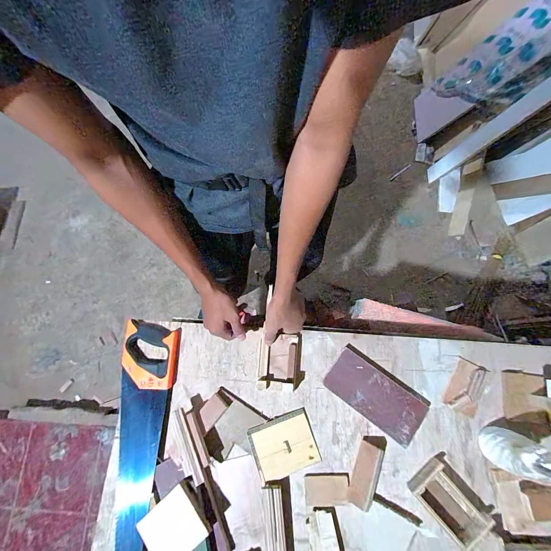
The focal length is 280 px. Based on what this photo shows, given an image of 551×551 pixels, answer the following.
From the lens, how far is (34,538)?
3.520ft

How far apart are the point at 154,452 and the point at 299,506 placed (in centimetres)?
30.1

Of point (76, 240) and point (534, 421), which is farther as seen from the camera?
point (76, 240)

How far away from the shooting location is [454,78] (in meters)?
1.448

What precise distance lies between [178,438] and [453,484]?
0.515 meters

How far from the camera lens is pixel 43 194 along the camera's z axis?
5.112 feet

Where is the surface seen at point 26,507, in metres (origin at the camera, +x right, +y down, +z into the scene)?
(-0.991, 0.927, 1.109)

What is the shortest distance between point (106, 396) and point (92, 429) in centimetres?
13.6

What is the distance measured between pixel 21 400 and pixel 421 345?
167.3 centimetres

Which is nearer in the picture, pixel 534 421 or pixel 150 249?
pixel 534 421

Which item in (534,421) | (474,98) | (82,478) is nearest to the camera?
(534,421)

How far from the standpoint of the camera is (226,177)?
1.248 ft

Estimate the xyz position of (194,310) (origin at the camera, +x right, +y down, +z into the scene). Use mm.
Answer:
(-389, 170, 1332)

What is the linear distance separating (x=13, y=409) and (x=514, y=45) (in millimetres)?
2767

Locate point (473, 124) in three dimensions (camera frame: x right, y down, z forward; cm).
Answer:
(96.7, -74.0, 136.0)

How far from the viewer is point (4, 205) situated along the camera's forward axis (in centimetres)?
155.6

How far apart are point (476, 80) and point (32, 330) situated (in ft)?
8.282

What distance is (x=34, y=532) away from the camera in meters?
1.084

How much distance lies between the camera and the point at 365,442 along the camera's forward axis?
0.543 m

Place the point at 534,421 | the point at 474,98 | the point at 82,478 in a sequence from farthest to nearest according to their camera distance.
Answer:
the point at 474,98 > the point at 82,478 > the point at 534,421

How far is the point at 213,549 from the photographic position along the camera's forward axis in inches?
19.97

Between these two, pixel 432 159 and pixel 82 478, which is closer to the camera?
pixel 82 478

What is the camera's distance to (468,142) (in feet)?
4.538
